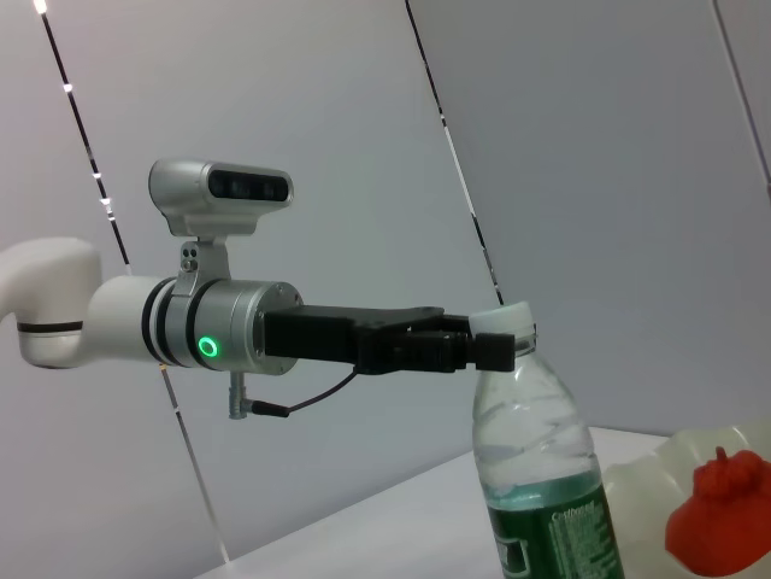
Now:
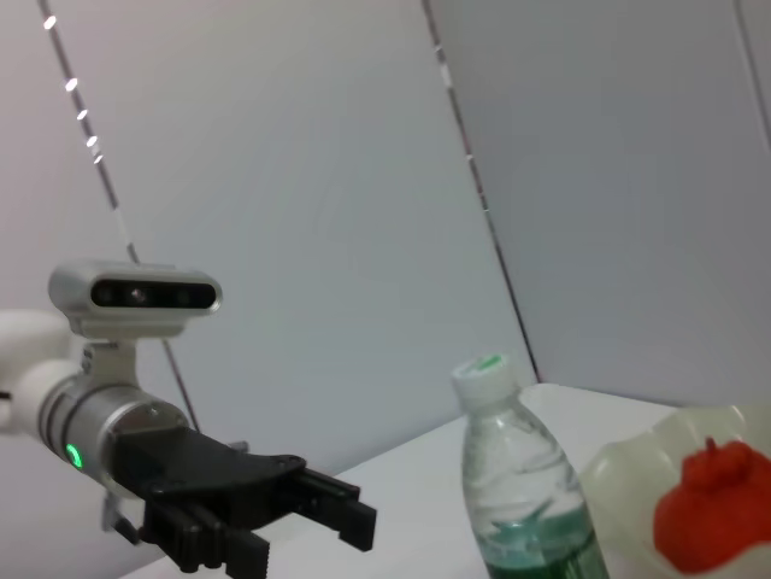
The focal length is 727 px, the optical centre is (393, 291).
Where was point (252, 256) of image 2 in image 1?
hidden
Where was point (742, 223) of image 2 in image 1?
[735, 248]
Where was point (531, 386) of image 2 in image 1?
hidden
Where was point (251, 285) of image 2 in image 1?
hidden
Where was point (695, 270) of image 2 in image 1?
[689, 298]
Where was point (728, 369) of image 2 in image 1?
[725, 396]
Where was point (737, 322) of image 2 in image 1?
[733, 348]
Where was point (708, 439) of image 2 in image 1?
[719, 449]
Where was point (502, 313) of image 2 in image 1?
hidden
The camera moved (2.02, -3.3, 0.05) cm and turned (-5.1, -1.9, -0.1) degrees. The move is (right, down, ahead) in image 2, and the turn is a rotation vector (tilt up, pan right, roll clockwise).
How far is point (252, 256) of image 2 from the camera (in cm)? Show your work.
Same point in image 1: hidden, so can't triangulate
Estimated depth ≈ 82.4 cm
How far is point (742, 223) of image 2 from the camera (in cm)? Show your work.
Same point in image 1: (735, 248)
Lens distortion: small
Without the rotation = (735, 248) rotated by (5.1, 1.9, 0.1) degrees = (768, 182)
Shift in y = 182 − 223 = -41 px
Pixels from centre = 182 − 291 = -109 px
Depth = (focal length × move down − pixels from centre × move ahead) / shift = (727 × (-3.3) − (-109) × 0.05) / (-41) = (-2399.1 − (-5.45)) / (-41) = -2393.65 / (-41) = 58.4 cm
